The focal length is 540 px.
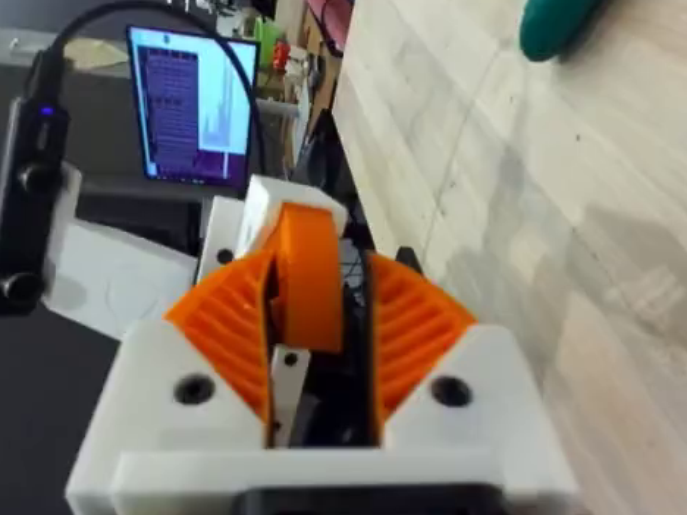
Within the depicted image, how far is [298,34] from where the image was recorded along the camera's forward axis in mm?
1871

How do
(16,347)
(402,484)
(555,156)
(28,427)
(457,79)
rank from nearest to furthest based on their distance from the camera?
(402,484) < (555,156) < (457,79) < (28,427) < (16,347)

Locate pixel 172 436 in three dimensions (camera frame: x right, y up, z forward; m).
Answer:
(-0.032, -0.033, 0.098)

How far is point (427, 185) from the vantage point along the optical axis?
47.6 cm

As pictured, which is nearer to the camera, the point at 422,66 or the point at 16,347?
the point at 422,66

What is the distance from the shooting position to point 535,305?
317mm

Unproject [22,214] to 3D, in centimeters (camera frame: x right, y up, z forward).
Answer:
(-17.0, 2.3, 27.4)

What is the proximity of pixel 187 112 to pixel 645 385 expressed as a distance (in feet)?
5.468

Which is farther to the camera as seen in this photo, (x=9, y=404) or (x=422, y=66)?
(x=9, y=404)

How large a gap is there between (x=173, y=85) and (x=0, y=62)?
2.378 m

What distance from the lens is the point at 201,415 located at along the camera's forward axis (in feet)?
0.337

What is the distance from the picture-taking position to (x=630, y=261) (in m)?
0.250

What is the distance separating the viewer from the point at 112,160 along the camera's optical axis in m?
3.370

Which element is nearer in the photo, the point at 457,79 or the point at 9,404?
the point at 457,79

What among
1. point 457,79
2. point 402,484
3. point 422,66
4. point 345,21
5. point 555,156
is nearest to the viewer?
point 402,484

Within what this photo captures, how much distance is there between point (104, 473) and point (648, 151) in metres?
0.245

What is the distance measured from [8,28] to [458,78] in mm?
3686

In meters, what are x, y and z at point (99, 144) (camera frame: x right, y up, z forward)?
(-1.580, 0.732, 3.361)

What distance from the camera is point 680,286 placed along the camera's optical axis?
0.736 ft

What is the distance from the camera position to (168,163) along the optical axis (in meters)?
1.872

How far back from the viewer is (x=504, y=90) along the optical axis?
0.361m

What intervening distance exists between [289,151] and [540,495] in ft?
6.443

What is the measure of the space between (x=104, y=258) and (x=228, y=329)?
0.614 ft
